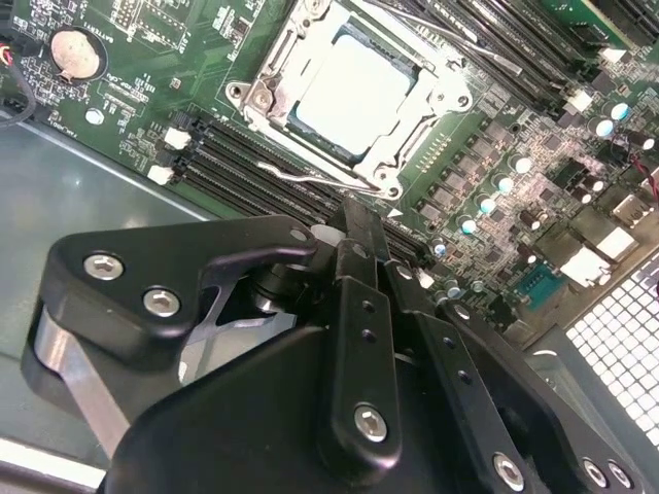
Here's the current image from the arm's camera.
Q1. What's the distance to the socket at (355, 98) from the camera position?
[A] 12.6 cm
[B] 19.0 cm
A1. [B] 19.0 cm

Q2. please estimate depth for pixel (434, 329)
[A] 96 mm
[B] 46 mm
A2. [A] 96 mm

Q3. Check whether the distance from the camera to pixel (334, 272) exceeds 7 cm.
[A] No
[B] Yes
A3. [B] Yes

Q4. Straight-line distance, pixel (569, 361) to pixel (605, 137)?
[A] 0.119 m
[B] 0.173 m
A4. [A] 0.119 m

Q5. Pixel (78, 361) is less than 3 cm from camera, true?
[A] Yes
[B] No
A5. [B] No

